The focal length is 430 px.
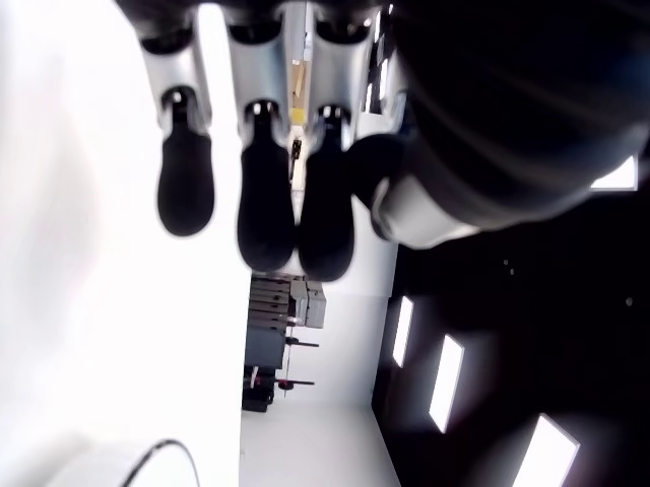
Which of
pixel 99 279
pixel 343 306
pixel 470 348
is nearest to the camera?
pixel 99 279

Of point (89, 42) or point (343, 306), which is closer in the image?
point (89, 42)

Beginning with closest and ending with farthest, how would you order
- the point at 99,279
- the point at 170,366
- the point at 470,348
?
1. the point at 99,279
2. the point at 170,366
3. the point at 470,348

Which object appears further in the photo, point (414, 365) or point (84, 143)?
point (414, 365)

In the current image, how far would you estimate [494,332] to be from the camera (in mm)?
3106

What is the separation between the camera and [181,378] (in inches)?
10.74

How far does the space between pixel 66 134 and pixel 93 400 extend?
93 mm

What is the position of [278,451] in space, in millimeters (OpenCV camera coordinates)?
(-405, 1901, 3545)

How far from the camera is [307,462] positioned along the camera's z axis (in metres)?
3.539

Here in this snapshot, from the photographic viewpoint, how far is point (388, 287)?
4.348 metres

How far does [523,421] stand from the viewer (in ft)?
8.155

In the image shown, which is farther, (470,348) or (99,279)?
(470,348)

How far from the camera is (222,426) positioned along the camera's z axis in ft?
1.586

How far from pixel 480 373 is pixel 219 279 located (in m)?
3.185

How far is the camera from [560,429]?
180.2 cm

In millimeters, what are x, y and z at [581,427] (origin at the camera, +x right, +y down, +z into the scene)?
(1606, 1132, 2016)

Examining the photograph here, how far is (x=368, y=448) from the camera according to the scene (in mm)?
3820

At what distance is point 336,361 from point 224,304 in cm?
404.3

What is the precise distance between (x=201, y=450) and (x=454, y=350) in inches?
127.74

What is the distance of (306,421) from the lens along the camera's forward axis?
3914 millimetres

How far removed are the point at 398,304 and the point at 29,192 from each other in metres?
4.445

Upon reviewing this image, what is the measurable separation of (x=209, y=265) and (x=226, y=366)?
0.200 metres

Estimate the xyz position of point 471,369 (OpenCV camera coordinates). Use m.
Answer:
(1.223, 1.021, 3.224)
